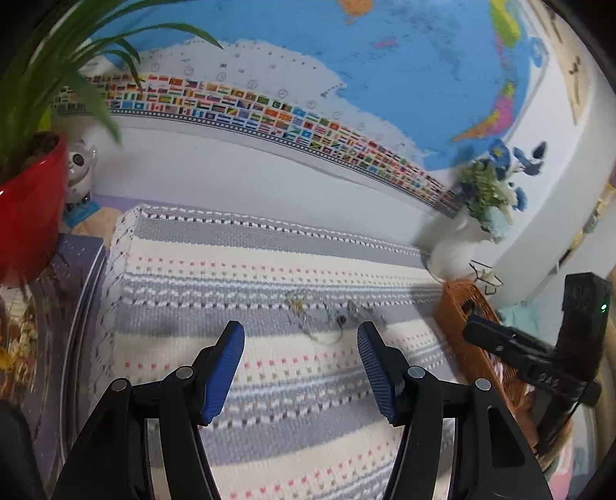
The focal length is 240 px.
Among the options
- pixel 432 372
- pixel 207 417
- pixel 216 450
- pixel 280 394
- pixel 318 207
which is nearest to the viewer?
pixel 207 417

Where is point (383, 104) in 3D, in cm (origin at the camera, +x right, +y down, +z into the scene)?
(11.6, -23.0, 27.5)

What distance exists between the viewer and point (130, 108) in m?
0.194

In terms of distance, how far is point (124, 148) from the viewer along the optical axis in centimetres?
22.9

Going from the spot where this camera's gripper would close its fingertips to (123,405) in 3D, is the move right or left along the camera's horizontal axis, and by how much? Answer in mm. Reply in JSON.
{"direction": "left", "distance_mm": 61}

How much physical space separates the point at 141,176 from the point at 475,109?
1.900ft

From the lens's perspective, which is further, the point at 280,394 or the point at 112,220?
the point at 112,220

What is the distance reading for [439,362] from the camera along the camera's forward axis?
1.031ft

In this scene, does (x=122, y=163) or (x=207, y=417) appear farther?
(x=122, y=163)

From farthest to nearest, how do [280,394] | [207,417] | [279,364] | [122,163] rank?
[122,163], [279,364], [280,394], [207,417]

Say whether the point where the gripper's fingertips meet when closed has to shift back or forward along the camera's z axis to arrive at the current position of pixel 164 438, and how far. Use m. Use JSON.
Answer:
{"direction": "back", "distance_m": 0.085}

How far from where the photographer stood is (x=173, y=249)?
252mm

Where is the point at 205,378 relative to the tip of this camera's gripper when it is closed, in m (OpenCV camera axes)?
(-0.036, 0.008, -0.055)

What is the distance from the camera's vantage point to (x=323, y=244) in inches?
14.80

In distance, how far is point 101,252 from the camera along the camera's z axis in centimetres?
18.7

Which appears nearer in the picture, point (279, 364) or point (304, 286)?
point (279, 364)

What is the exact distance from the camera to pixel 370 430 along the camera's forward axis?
20.1cm

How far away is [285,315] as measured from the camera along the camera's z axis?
0.267 meters

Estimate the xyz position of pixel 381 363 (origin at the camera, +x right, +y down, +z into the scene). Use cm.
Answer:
(3.0, 3.8, 8.1)

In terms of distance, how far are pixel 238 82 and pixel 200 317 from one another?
275 mm

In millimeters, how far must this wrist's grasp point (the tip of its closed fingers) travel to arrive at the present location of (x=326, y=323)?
160

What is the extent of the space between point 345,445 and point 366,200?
377mm

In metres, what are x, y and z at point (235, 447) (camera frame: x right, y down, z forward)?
(-0.056, 0.153, 0.147)

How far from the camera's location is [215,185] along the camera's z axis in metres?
0.317

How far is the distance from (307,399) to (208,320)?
12.6 cm

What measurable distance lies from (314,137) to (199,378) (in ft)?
1.042

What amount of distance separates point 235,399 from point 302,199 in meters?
0.301
